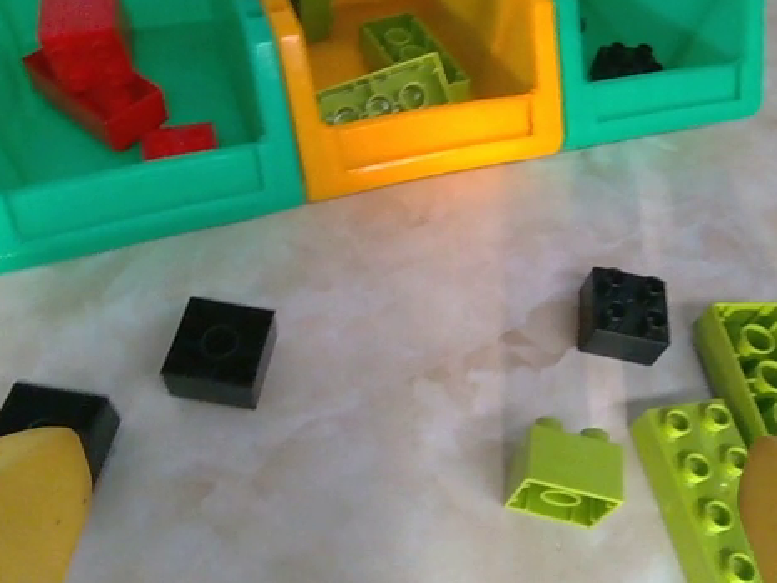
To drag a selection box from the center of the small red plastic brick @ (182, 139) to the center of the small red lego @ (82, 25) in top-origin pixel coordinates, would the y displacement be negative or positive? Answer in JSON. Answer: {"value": "negative"}
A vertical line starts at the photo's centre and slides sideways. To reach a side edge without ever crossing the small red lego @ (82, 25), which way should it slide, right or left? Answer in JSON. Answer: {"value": "right"}
